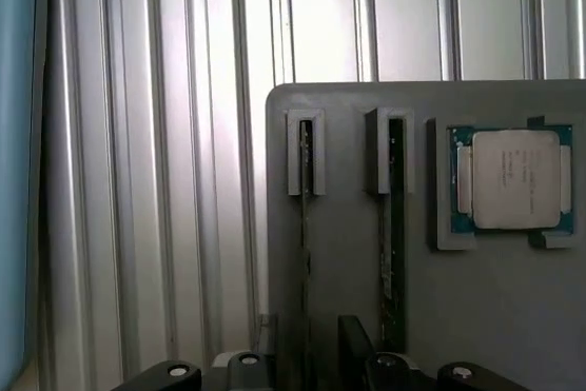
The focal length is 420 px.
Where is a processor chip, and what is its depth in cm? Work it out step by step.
Location: (514, 161)
Opposite edges: (516, 130), (516, 229)
Span in the image = 229 - 130 = 99 px
Physical span: about 4.2 cm
Depth = focal length * physical span / span in the image = 420 * 4.2 / 99 = 17.8 cm
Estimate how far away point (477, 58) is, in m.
0.196
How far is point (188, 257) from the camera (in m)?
0.197
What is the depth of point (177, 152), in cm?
19.8
